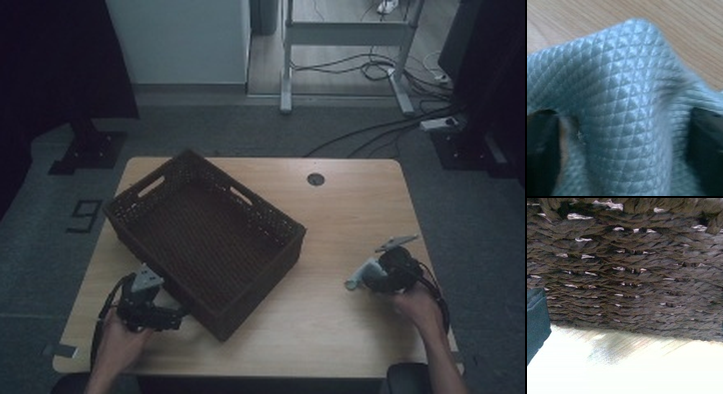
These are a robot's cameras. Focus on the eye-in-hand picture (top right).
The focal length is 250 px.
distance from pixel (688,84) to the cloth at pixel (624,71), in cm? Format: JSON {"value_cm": 3.0}
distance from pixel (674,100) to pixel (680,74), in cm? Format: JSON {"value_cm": 1.1}
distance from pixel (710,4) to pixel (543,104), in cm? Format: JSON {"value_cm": 10.7}
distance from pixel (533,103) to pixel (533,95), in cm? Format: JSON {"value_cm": 0.4}
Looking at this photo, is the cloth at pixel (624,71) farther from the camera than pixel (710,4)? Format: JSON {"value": false}
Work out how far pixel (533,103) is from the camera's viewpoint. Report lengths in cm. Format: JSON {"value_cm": 9.0}
